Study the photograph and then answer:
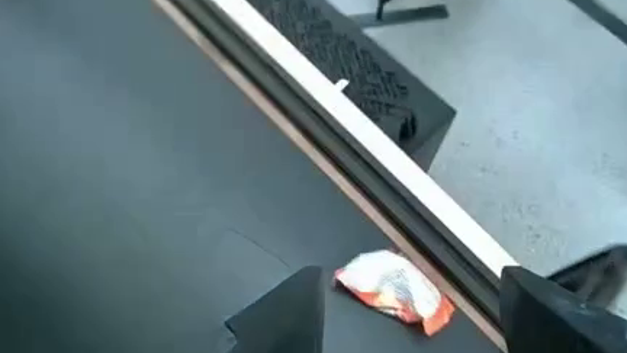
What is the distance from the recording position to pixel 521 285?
3.45 inches

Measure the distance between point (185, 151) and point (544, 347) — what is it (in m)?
0.292

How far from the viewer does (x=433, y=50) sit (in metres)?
1.410

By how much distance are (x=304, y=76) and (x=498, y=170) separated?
103.4 centimetres

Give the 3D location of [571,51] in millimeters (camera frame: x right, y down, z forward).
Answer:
(812, -395, 1413)

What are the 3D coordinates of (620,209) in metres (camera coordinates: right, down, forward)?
(0.839, 0.089, 1.185)

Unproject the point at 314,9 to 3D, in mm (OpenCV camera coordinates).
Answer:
(4, -255, 739)

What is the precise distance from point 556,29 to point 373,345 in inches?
59.09

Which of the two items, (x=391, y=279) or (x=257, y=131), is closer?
(x=391, y=279)

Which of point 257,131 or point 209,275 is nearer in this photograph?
point 209,275

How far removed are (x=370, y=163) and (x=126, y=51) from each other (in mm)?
204

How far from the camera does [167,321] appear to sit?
0.941 ft

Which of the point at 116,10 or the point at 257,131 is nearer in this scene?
the point at 257,131

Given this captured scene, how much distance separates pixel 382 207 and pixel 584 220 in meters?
1.104

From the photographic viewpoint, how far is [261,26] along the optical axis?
367 mm

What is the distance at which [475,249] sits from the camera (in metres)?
0.286

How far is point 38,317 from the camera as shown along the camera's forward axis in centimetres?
28.9

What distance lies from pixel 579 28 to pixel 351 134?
4.846 feet

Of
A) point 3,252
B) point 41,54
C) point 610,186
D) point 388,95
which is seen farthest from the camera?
point 610,186

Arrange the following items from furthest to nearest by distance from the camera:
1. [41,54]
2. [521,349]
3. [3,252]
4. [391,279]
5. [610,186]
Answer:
[610,186]
[41,54]
[3,252]
[391,279]
[521,349]

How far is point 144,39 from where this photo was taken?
376 mm

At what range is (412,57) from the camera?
1398mm

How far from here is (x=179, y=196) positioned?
1.055ft
